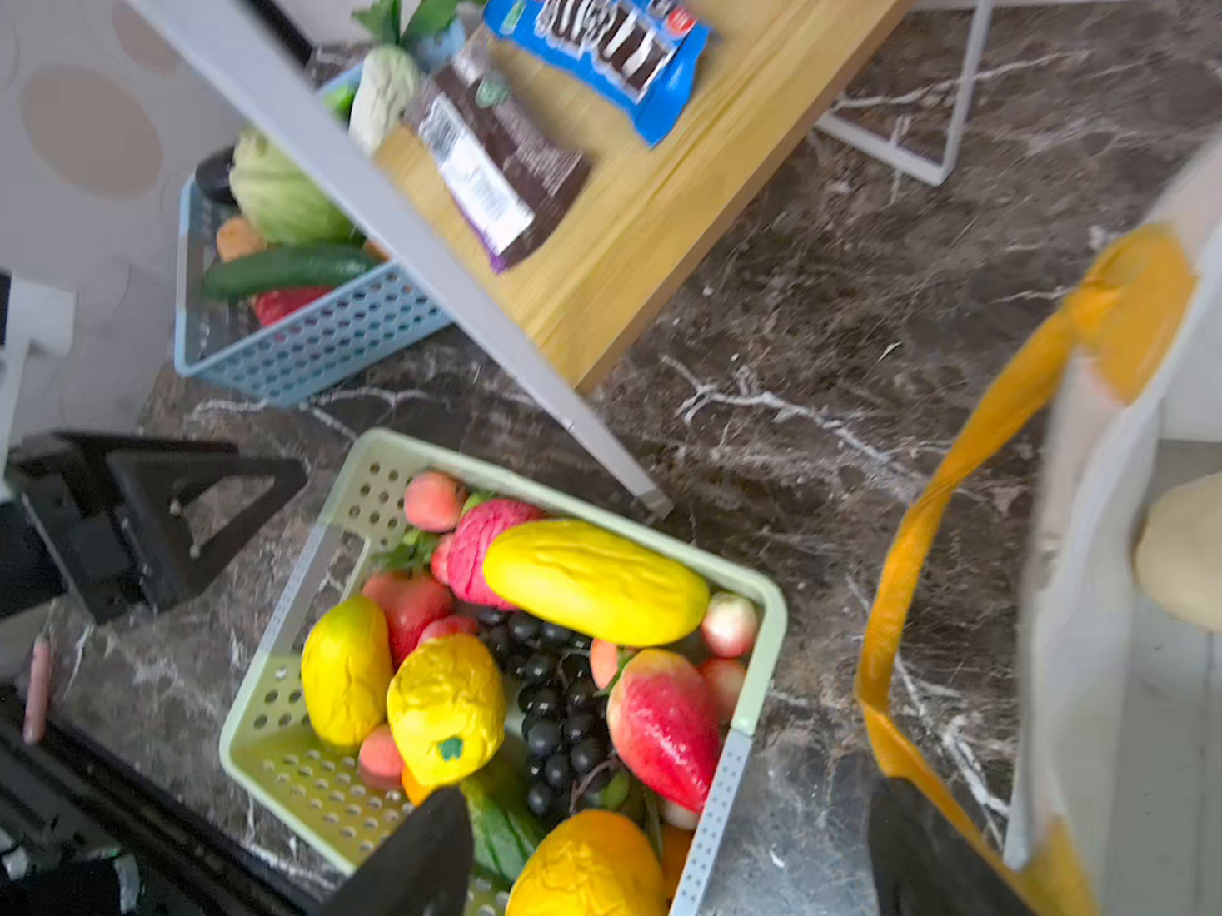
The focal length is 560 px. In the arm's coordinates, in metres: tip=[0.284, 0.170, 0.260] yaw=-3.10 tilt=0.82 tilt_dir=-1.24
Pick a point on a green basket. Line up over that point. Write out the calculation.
Green basket: pixel (302, 779)
Where the gripper would land: (793, 718)
Gap right in the image ≈ -0.288 m
Gap up in the image ≈ -0.031 m
Image right, in the arm's axes = (cos(yaw), sin(yaw)) = (cos(-3.10), sin(-3.10)) = (-0.999, -0.042)
Image up, in the arm's axes = (-sin(yaw), cos(yaw)) = (0.042, -0.999)
Move = gap right * image right + gap up * image up = -0.288 * (-0.999, -0.042) + (-0.031) * (0.042, -0.999) = (0.286, 0.043) m
New position = tip + move = (0.284, 0.170) + (0.286, 0.043) = (0.570, 0.213) m
Distance to move = sqrt(0.286^2 + 0.043^2) = 0.289 m
Lined up to begin with (within 0.02 m)? 0.289 >= 0.02, so no
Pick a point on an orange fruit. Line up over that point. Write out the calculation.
Orange fruit: pixel (586, 911)
Where the gripper would land: (793, 718)
Gap right in the image ≈ -0.082 m
Gap up in the image ≈ -0.066 m
Image right, in the arm's axes = (cos(yaw), sin(yaw)) = (cos(-3.10), sin(-3.10)) = (-0.999, -0.042)
Image up, in the arm's axes = (-sin(yaw), cos(yaw)) = (0.042, -0.999)
Move = gap right * image right + gap up * image up = -0.082 * (-0.999, -0.042) + (-0.066) * (0.042, -0.999) = (0.079, 0.069) m
New position = tip + move = (0.284, 0.170) + (0.079, 0.069) = (0.363, 0.239) m
Distance to move = sqrt(0.079^2 + 0.069^2) = 0.105 m
Lined up to begin with (within 0.02 m)? 0.105 >= 0.02, so no
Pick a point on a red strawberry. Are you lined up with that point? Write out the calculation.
Red strawberry: pixel (414, 599)
Where the gripper would land: (793, 718)
Gap right in the image ≈ -0.236 m
Gap up in the image ≈ 0.070 m
Image right, in the arm's axes = (cos(yaw), sin(yaw)) = (cos(-3.10), sin(-3.10)) = (-0.999, -0.042)
Image up, in the arm's axes = (-sin(yaw), cos(yaw)) = (0.042, -0.999)
Move = gap right * image right + gap up * image up = -0.236 * (-0.999, -0.042) + 0.070 * (0.042, -0.999) = (0.239, -0.060) m
New position = tip + move = (0.284, 0.170) + (0.239, -0.060) = (0.523, 0.110) m
Distance to move = sqrt(0.239^2 + (-0.060)^2) = 0.246 m
Lined up (within 0.02 m)? 0.246 >= 0.02, so no
